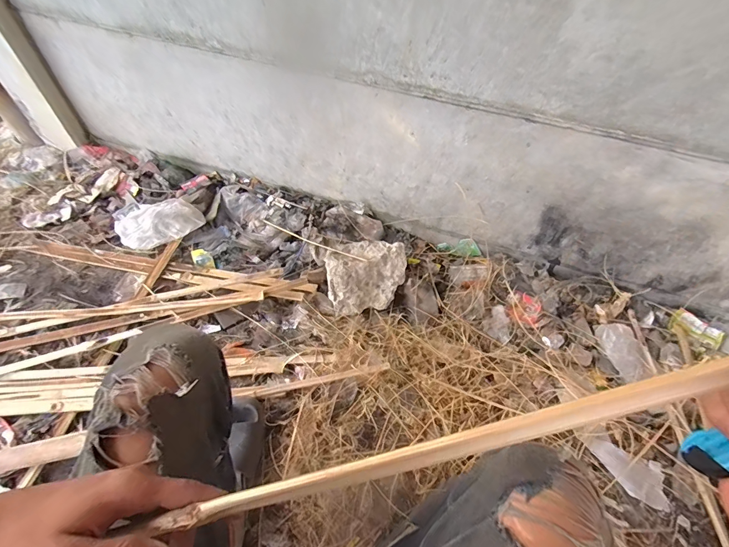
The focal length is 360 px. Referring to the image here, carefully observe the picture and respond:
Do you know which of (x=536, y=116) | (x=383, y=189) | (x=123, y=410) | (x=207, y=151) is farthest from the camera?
(x=207, y=151)

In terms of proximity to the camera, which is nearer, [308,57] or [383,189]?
[308,57]

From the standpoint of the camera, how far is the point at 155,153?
1233 millimetres

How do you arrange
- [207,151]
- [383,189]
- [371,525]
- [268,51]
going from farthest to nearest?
[207,151], [383,189], [268,51], [371,525]

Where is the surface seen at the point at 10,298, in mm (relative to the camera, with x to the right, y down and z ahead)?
(-910, 65, 917)

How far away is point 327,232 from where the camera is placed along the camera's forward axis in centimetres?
107.6

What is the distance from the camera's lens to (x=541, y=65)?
0.681 m

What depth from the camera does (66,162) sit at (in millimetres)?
1183

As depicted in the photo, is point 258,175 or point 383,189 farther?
point 258,175

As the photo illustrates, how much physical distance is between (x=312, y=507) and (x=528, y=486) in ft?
1.734

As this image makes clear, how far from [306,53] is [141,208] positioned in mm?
682

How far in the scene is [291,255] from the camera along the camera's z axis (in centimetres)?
107.1

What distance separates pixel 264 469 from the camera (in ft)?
2.390

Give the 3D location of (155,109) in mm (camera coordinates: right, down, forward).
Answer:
(-633, -495, 1077)

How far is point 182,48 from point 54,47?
45.6 cm

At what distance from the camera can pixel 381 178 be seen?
1018 mm

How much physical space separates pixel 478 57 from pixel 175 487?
814 millimetres

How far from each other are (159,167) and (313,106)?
62.0cm

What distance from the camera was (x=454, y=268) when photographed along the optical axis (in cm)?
105.8

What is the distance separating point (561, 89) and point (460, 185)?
1.000 ft

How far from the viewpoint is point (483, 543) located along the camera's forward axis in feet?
0.985

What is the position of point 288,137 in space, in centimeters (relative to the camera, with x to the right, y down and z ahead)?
(-21.6, -38.6, 101.5)

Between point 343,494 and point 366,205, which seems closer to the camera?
point 343,494
